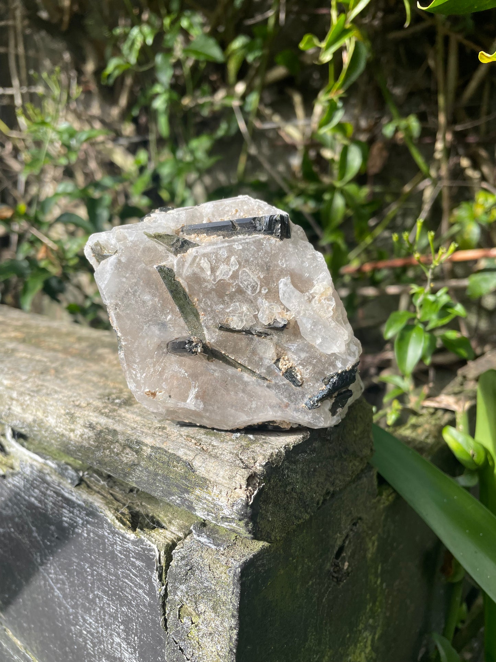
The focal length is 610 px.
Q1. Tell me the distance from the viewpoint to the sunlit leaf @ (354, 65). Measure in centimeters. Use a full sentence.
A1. The sunlit leaf @ (354, 65) sits 32.2 cm from the camera.

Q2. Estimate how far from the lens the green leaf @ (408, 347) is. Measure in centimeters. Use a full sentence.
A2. From the look of it, the green leaf @ (408, 347) is 30.0 cm from the camera.

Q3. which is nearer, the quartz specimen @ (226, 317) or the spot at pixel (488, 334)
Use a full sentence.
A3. Of the quartz specimen @ (226, 317) and the spot at pixel (488, 334), the shallower in depth is the quartz specimen @ (226, 317).

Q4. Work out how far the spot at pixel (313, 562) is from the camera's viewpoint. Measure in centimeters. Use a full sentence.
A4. From where the picture was taken, the spot at pixel (313, 562) is about 22.8 cm away.

